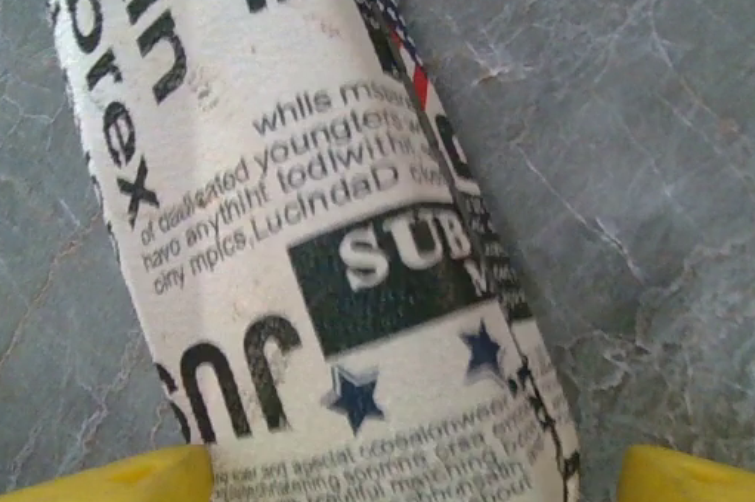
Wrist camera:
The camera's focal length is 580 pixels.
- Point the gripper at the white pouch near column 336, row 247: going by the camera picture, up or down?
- Up
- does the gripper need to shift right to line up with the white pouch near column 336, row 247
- No
